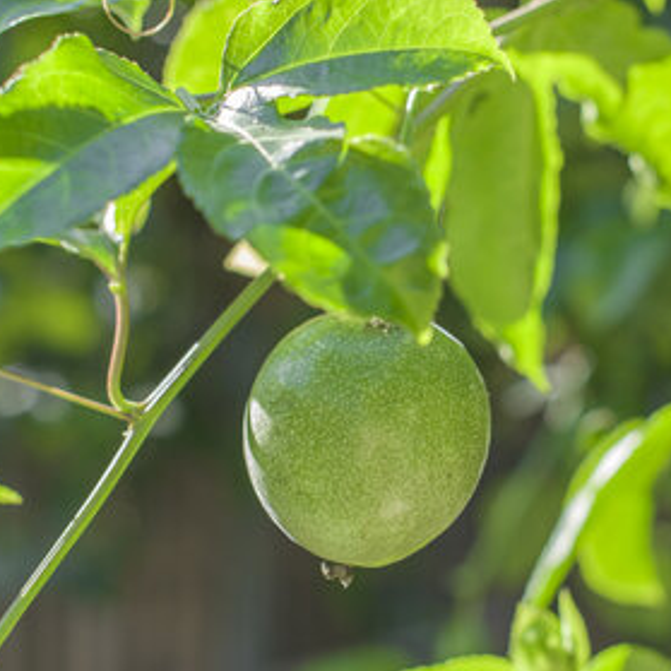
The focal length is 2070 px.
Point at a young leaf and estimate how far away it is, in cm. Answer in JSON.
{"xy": [506, 212], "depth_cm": 58.5}
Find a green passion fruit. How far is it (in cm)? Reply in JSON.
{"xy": [364, 438], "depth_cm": 44.3}
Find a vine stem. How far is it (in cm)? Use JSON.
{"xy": [104, 487], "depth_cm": 43.5}
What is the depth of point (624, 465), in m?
0.643
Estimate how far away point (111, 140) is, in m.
0.397
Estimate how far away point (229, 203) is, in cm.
38.4
